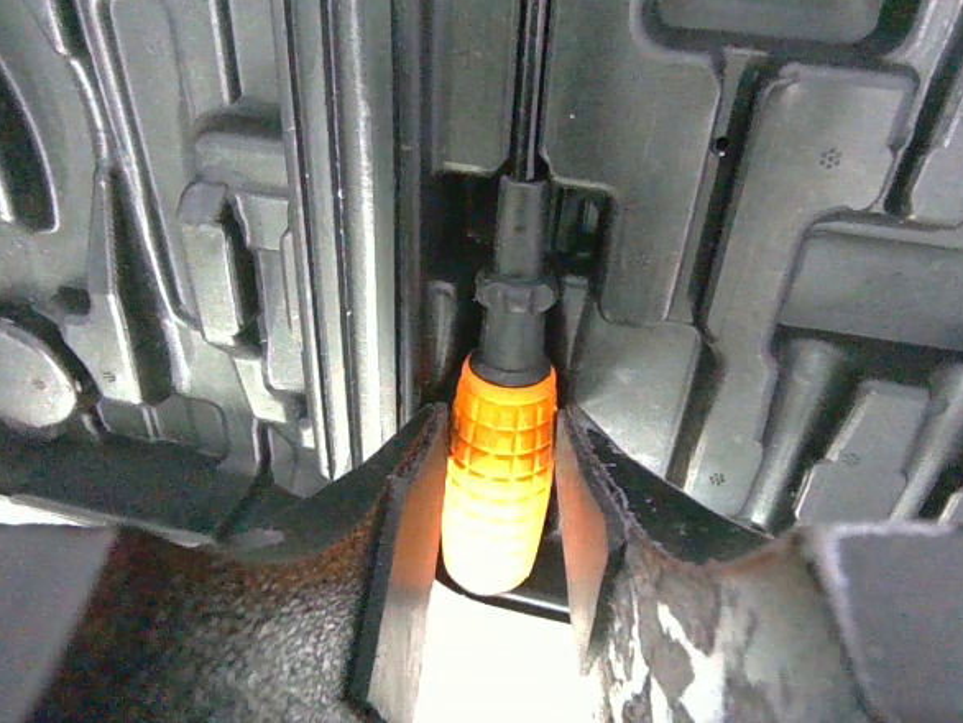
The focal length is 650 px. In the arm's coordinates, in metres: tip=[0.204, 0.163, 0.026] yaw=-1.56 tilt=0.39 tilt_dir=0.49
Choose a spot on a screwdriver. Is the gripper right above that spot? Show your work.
Screwdriver: pixel (500, 464)
Going straight down, the gripper lands at: (500, 416)
Error right in the image ~ 0.002 m
Error up in the image ~ -0.004 m
Image right, in the arm's axes = (cos(yaw), sin(yaw)) = (cos(-1.56), sin(-1.56)) = (0.011, -1.000)
Image up, in the arm's axes = (-sin(yaw), cos(yaw)) = (1.000, 0.011)
Move = error right * image right + error up * image up = 0.002 * (0.011, -1.000) + (-0.004) * (1.000, 0.011) = (-0.004, -0.002) m
Goal = tip + move = (0.204, 0.163) + (-0.004, -0.002) = (0.200, 0.161) m
Distance to move = sqrt((-0.004)**2 + (-0.002)**2) = 0.004 m
Lined up (within 0.02 m)? 0.004 < 0.02, so yes
